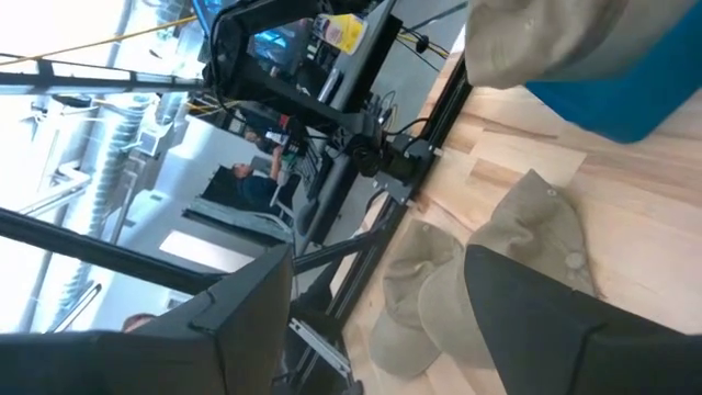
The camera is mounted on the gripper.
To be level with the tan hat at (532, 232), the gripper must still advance 8.5 in.
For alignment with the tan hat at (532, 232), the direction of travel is right.
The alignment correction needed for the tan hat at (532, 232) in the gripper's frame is 6.6 in to the right and 3.7 in down.
